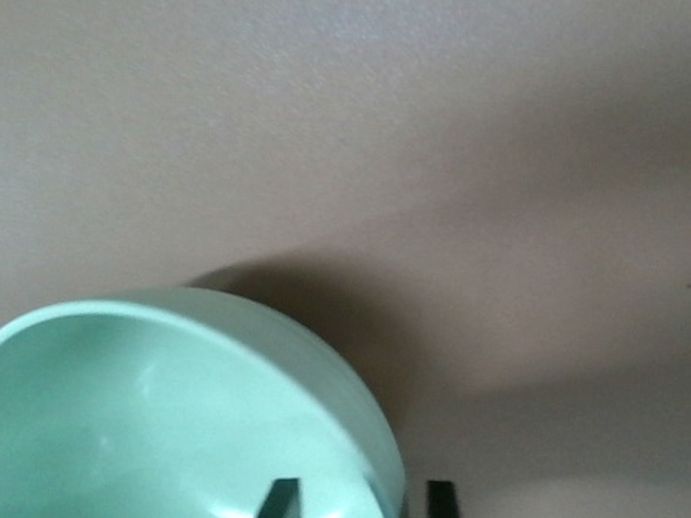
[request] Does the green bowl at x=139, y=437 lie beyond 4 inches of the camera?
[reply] yes
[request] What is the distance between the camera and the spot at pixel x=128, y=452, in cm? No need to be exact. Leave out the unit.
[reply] 20
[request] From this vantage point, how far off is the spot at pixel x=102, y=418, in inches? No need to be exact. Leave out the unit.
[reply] 8
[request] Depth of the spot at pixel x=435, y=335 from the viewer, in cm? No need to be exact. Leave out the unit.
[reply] 18
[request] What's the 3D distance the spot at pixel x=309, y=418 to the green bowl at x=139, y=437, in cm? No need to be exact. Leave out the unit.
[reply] 6
